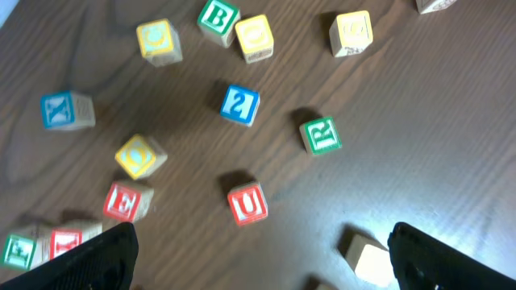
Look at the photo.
**Would it be wrong to deny that the block located at (253,29) is to the left of the wooden cube located at (140,156), from the camera's perspective? Answer in JSON.**
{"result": "no"}

**Were the photo reflected across its horizontal midline, where would the wooden cube located at (140,156) end up, right or left? Answer in JSON.**
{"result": "left"}

**Would the block located at (253,29) have a smaller row number than the wooden cube located at (140,156) in an image array where row 0 is the top? Answer in JSON.**
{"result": "yes"}

